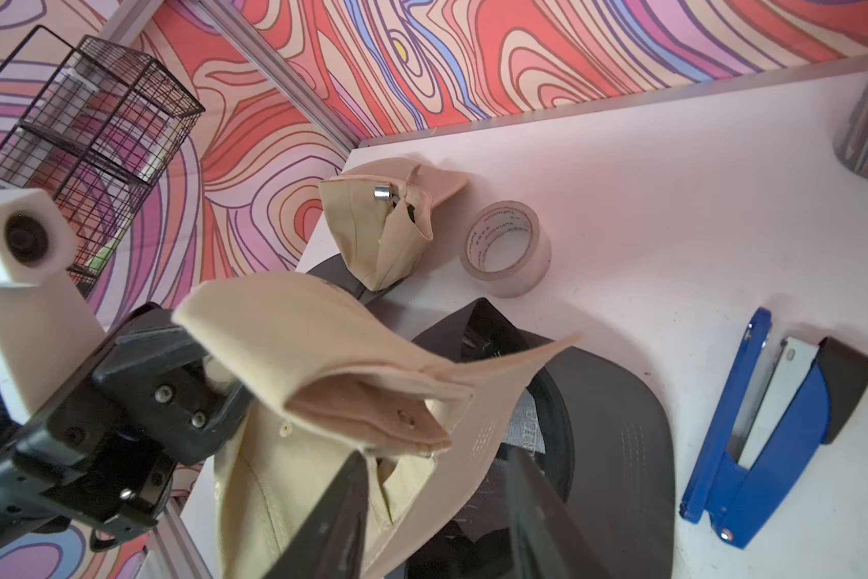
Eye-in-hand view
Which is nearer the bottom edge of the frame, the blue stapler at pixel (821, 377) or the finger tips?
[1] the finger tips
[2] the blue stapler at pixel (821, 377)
[1] the finger tips
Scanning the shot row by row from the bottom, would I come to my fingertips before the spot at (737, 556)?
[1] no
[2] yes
[1] no
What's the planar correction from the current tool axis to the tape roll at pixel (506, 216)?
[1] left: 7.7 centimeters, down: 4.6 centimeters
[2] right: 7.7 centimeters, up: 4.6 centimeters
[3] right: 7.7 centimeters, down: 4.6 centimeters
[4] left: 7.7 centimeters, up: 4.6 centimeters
[3] right: 7.7 centimeters, down: 4.6 centimeters
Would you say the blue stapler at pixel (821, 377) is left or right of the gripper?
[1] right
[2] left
[1] right
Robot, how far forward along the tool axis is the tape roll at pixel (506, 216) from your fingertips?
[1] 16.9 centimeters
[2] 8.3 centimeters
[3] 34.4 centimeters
[3] 34.4 centimeters
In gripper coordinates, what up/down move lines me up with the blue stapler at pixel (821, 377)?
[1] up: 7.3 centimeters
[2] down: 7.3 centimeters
[2] down: 7.3 centimeters
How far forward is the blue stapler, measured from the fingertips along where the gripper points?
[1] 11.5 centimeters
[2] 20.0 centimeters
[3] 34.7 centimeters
[1] 11.5 centimeters
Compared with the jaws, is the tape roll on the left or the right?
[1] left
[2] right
[2] right
